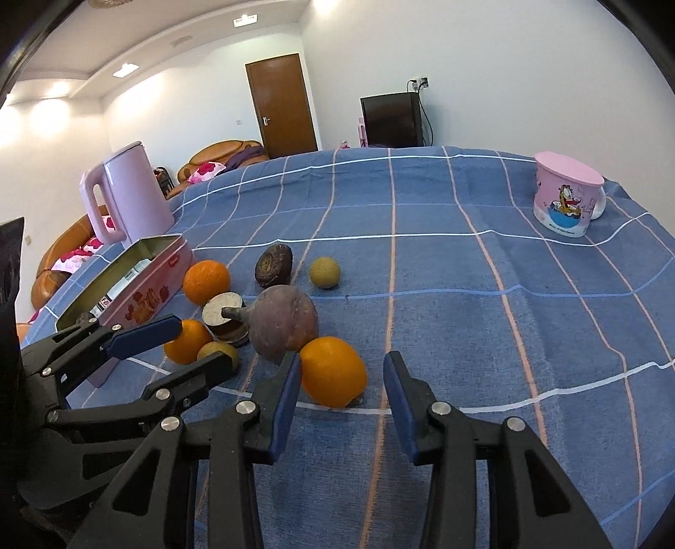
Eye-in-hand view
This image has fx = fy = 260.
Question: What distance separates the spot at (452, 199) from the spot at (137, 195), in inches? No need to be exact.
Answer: 22 inches.

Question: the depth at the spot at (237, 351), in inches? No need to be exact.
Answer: 7 inches.

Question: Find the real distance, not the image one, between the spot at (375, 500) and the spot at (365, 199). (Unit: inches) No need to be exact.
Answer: 13 inches.

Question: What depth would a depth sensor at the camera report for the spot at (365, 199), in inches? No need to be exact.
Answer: 14 inches.

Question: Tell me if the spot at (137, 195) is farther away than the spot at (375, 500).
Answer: Yes.

